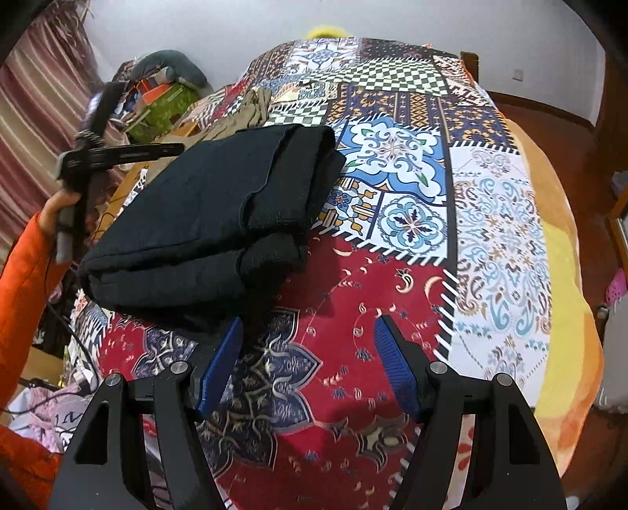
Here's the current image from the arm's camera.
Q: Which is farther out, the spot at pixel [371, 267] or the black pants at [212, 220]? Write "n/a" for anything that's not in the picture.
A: The spot at pixel [371, 267] is the farther one.
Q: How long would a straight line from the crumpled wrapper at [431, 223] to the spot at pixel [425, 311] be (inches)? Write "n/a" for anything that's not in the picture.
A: n/a
